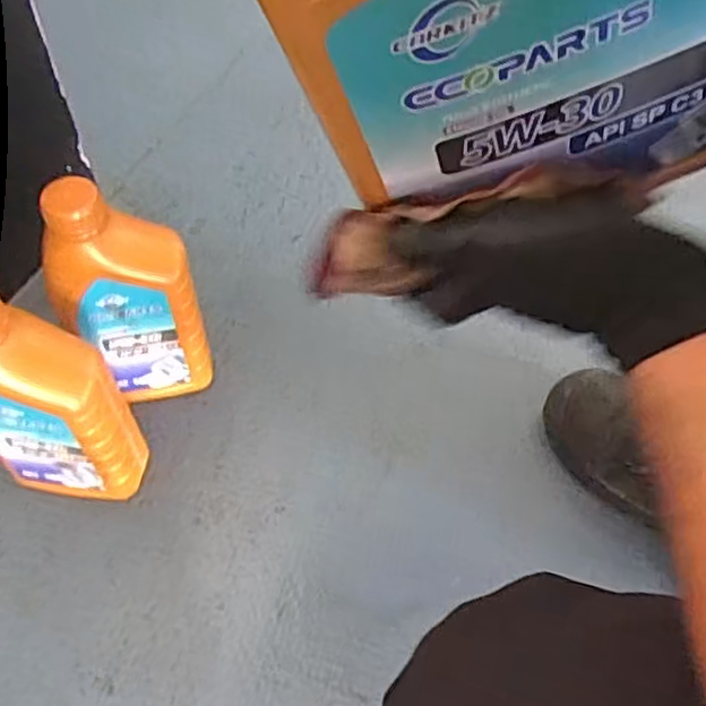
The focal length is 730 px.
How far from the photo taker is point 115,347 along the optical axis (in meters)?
0.627

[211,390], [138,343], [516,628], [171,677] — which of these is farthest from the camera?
[211,390]

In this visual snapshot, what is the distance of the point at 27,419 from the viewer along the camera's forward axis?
1.738 ft

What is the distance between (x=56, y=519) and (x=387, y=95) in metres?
0.518

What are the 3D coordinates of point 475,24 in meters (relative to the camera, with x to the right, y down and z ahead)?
(0.039, -0.106, 0.236)

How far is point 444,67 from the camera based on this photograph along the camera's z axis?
25.1cm

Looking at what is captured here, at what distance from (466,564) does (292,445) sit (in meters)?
0.186

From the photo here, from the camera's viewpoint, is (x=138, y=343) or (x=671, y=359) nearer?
(x=671, y=359)

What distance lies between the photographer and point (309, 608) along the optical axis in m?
0.592

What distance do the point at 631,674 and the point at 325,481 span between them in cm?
37.4

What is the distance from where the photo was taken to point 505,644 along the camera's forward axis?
1.115 ft

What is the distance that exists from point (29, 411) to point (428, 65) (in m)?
0.396

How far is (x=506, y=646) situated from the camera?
0.338 m

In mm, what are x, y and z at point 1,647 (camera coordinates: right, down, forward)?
(-276, 232, 576)

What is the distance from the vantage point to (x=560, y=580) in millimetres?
397

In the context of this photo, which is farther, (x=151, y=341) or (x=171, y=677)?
(x=151, y=341)

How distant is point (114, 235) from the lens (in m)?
0.547

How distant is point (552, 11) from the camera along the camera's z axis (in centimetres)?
23.9

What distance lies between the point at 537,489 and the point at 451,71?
464 millimetres

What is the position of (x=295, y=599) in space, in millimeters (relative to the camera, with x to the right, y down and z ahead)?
(-46, 200, 596)

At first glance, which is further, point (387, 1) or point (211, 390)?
point (211, 390)

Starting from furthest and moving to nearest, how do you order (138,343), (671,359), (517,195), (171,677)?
1. (138,343)
2. (171,677)
3. (517,195)
4. (671,359)

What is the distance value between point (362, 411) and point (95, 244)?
283 mm
